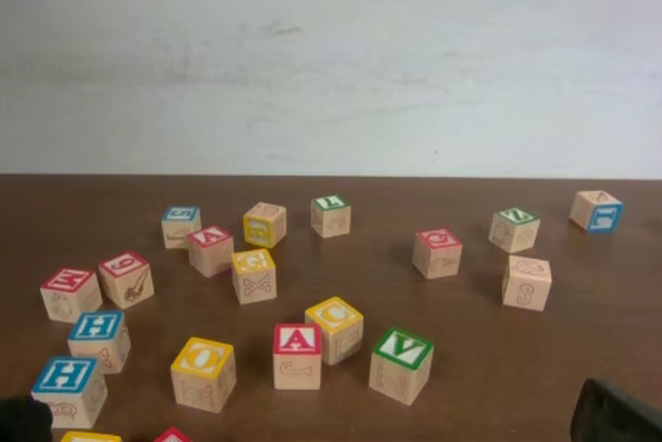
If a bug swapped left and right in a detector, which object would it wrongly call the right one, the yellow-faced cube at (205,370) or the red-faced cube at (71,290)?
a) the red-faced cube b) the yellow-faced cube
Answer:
a
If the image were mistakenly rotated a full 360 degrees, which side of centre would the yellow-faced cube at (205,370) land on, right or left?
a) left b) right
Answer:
a
